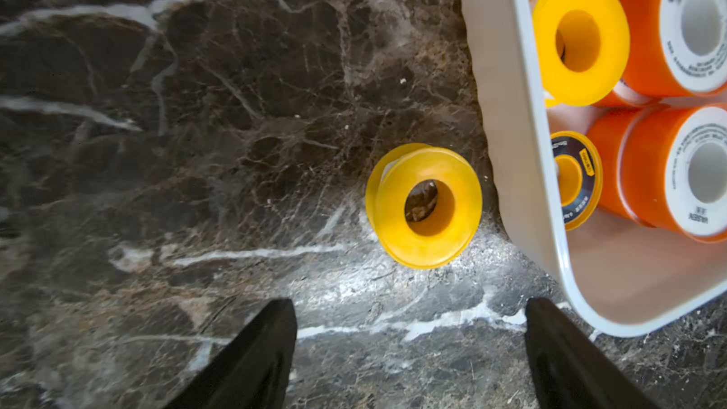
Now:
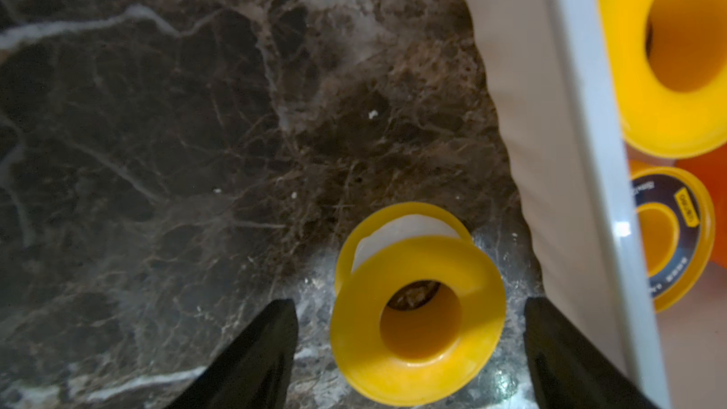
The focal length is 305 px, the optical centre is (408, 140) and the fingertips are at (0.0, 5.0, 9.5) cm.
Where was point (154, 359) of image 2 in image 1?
[228, 238]
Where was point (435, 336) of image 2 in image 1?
[437, 227]
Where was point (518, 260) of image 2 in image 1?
[487, 196]
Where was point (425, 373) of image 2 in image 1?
[432, 245]
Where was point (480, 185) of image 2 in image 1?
[465, 138]
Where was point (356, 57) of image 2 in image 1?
[396, 43]
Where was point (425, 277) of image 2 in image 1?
[435, 177]
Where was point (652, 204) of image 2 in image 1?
[566, 156]
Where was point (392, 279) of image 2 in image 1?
[416, 174]
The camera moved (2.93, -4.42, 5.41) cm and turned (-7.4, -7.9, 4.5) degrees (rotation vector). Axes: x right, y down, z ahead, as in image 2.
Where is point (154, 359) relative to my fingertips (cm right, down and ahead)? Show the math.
Same point in image 1: (228, 238)
Lens distortion: small
Corrected for the turn = (228, 238) rotated by (7.4, 7.9, -4.5) degrees = (291, 202)
Parallax in y = 202 − 359 = -157 px
Pixels from centre = 202 − 140 = 62 px
Depth = (focal length × move down − pixels from centre × move ahead) ÷ parallax = (305 × (-4.42) − 62 × 5.41) ÷ (-157) = (-1348.1 − 335.42) ÷ (-157) = -1683.52 ÷ (-157) = 10.7 cm
Right of the camera ≈ -9.0 cm
Down from the camera ≈ 7.3 cm
From the fingertips = (right, down, depth) − fingertips = (-9.0, 7.3, 10.7) − (0.0, 5.0, 9.5) = (-9.0, 2.3, 1.2) cm
Between the fingers? no
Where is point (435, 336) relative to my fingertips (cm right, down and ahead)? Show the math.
Same point in image 1: (437, 227)
Lens distortion: small
Corrected for the turn = (437, 227) rotated by (7.4, 7.9, -4.5) degrees = (484, 183)
Parallax in y = 183 − 336 = -153 px
Pixels from centre = 183 − 140 = 43 px
Depth = (focal length × move down − pixels from centre × move ahead) ÷ parallax = (305 × (-4.42) − 43 × 5.41) ÷ (-153) = (-1348.1 − 232.63) ÷ (-153) = -1580.73 ÷ (-153) = 10.3 cm
Right of the camera ≈ 0.9 cm
Down from the camera ≈ 6.2 cm
From the fingertips = (right, down, depth) − fingertips = (0.9, 6.2, 10.3) − (0.0, 5.0, 9.5) = (0.9, 1.2, 0.8) cm
Between the fingers? maybe
